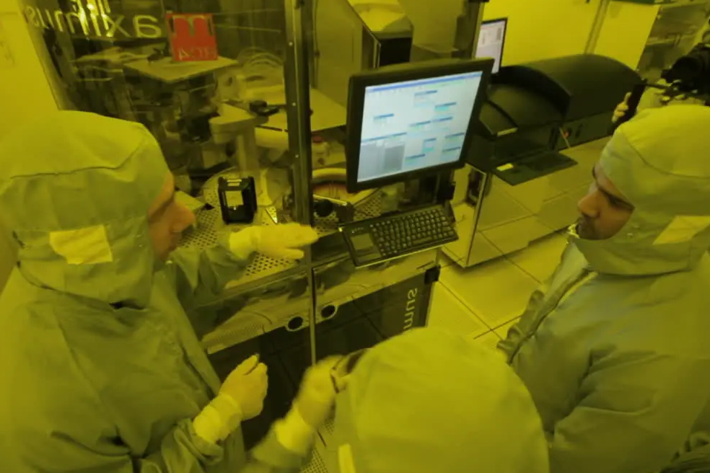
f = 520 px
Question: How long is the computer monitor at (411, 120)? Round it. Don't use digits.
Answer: forty-eight centimetres

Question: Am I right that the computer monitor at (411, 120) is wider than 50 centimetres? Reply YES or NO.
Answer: NO

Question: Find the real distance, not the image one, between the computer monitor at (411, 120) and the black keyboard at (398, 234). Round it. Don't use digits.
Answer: thirty-six centimetres

